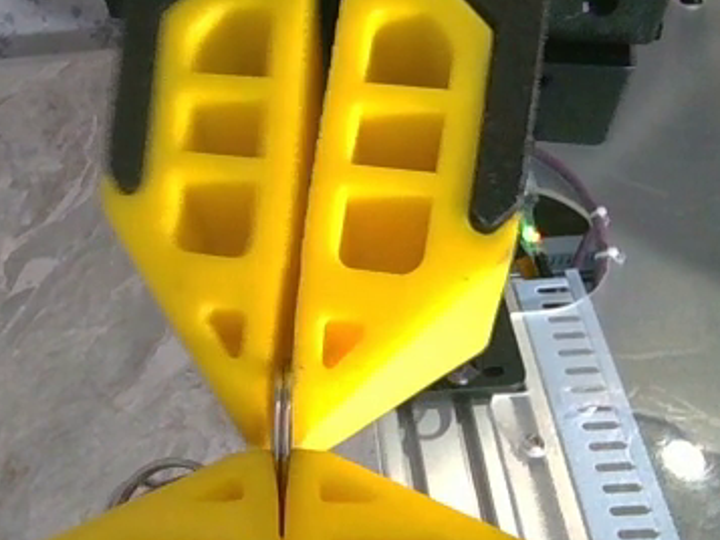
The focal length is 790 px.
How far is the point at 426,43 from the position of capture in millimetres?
102

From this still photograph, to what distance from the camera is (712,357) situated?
1.466 feet

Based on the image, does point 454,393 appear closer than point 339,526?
No

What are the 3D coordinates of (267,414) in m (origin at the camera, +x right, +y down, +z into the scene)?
(-0.011, 0.017, 0.096)

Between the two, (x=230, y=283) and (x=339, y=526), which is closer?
(x=339, y=526)

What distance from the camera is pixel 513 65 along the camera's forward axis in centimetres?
9.7

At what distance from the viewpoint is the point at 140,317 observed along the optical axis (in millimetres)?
460

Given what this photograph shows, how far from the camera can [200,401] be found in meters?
0.43

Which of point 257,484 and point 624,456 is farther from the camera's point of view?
point 624,456

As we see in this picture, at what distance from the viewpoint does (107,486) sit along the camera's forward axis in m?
0.40

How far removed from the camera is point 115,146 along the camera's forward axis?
0.10 metres

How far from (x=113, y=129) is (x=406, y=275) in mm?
42

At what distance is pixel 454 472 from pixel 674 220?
22.2 centimetres

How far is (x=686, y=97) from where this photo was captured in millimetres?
583

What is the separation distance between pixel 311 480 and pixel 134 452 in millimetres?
350

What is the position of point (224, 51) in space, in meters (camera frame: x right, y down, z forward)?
(-0.018, -0.030, 0.105)

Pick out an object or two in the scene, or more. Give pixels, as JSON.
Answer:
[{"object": "keyring", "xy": [277, 422]}]

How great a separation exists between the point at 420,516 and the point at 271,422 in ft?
0.08
